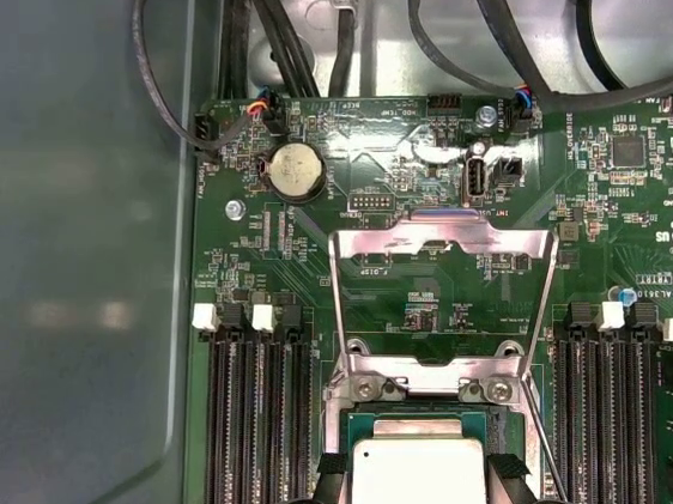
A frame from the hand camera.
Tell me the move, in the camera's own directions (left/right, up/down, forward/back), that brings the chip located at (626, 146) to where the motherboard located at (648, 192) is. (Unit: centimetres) Right: 0.7 cm, then down: 1.7 cm, then back: 0.2 cm.
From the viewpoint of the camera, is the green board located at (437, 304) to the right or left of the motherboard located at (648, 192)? Left.
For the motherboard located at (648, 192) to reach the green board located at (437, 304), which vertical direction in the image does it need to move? Down.
